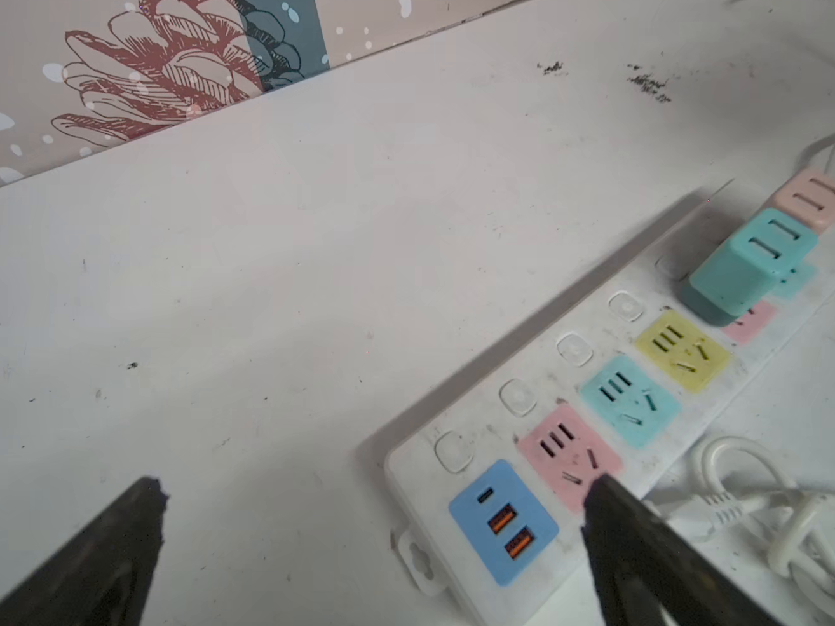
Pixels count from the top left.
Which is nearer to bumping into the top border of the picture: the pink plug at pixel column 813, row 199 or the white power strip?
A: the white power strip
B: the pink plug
B
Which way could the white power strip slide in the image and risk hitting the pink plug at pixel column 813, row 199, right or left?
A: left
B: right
B
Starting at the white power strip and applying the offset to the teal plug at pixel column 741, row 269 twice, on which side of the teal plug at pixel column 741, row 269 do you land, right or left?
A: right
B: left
A
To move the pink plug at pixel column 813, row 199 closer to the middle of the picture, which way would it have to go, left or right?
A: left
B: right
A
